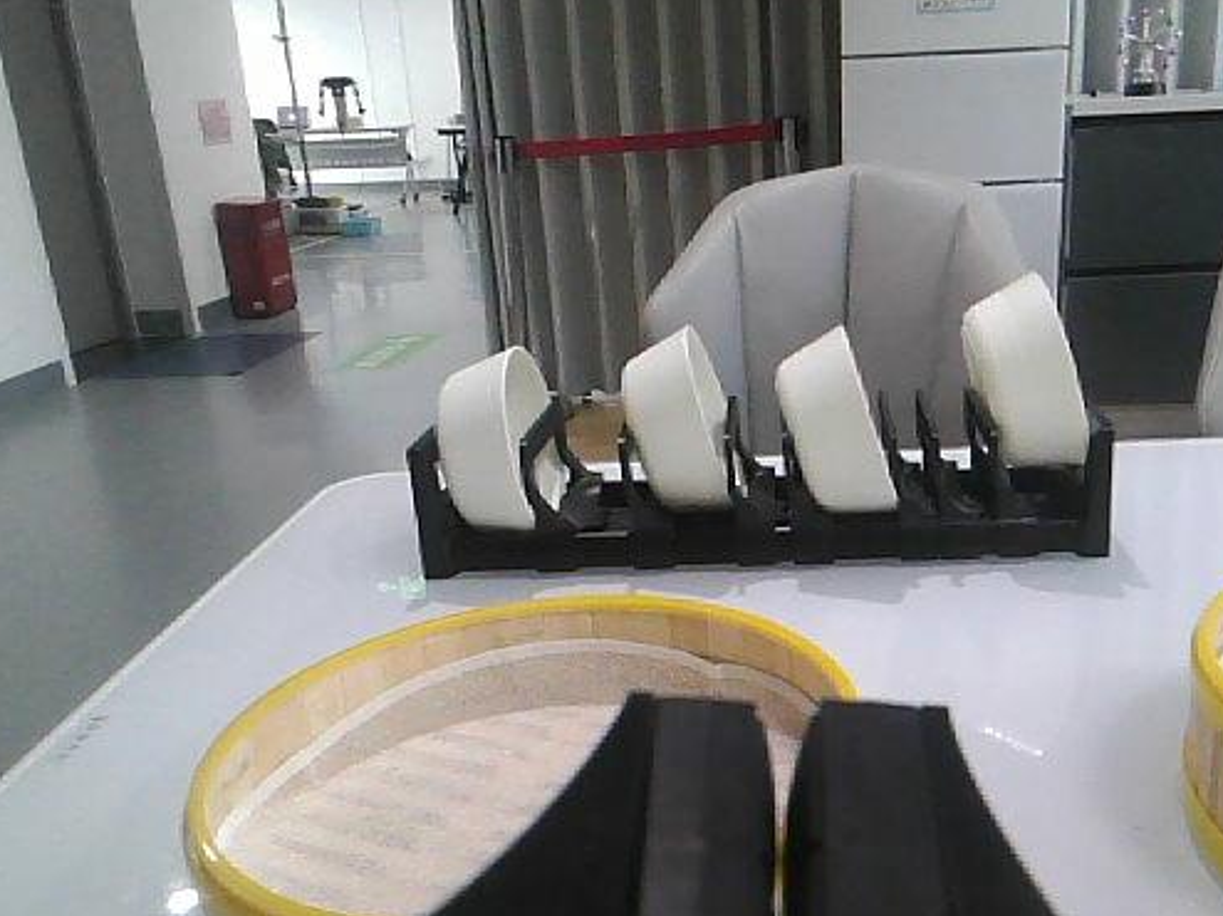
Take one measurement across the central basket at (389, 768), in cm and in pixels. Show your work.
Physical size: about 22.0 cm
Edge pixels: (197, 878), (781, 626)
Size in pixels = sqrt((781 - 197)^2 + (878 - 626)^2) = 636 px
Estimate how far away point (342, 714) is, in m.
0.477
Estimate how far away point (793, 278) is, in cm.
158.1
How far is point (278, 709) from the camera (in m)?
0.447
